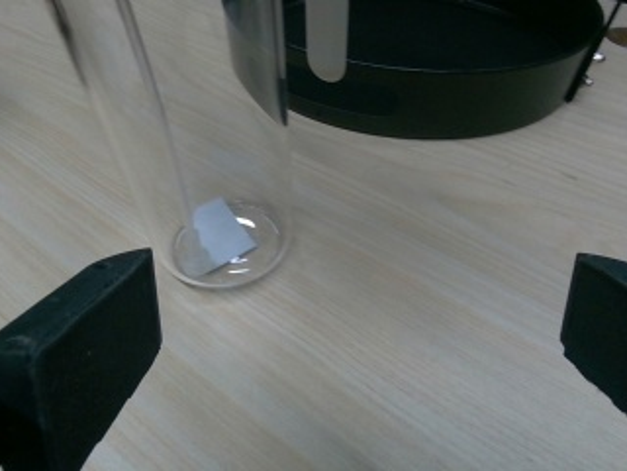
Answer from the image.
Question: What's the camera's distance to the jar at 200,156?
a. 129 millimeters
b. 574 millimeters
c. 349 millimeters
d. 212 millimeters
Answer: a

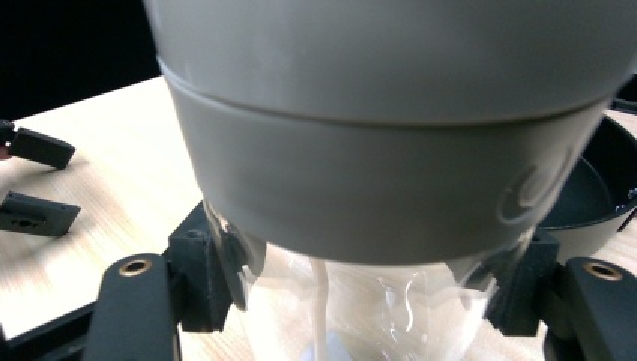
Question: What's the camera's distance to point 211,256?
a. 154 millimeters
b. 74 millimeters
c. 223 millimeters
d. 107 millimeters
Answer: b

